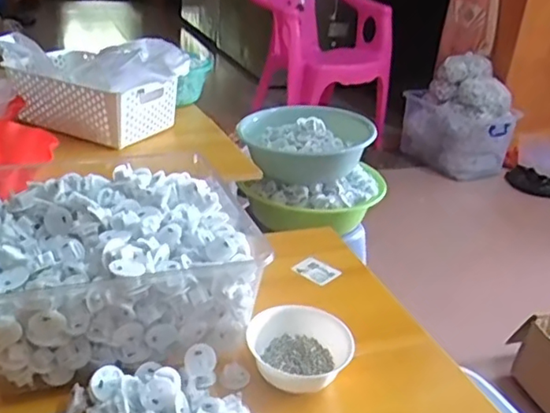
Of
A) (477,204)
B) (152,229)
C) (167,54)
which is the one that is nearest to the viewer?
(152,229)

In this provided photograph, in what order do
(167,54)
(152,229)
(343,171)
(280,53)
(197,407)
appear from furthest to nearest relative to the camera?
(280,53) → (343,171) → (167,54) → (152,229) → (197,407)

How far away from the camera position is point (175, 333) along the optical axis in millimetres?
605

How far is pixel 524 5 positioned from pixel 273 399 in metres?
2.265

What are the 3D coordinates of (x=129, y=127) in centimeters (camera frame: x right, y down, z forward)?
(-25.4, -13.9, 103.0)

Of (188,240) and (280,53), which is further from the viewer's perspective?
(280,53)

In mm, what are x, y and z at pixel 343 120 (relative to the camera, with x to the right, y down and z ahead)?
(141, -178, 1231)

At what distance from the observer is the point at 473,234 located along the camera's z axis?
1.917 meters

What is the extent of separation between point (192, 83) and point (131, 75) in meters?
0.238

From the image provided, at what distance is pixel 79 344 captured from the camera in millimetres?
583

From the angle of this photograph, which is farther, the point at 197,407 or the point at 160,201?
the point at 160,201

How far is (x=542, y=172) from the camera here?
6.945ft

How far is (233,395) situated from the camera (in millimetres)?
592

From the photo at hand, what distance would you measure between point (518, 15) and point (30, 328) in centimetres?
239.1

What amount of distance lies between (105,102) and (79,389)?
0.559 m

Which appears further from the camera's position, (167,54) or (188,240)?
(167,54)

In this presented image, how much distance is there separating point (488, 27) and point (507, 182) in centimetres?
55.4

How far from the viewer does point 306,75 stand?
2071 mm

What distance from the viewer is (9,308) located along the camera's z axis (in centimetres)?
53.7

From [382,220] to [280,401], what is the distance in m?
1.475

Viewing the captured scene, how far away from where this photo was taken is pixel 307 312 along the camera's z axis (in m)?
0.678

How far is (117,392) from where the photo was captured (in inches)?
22.04

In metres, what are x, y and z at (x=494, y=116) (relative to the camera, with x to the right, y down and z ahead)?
(0.737, -0.302, 2.008)
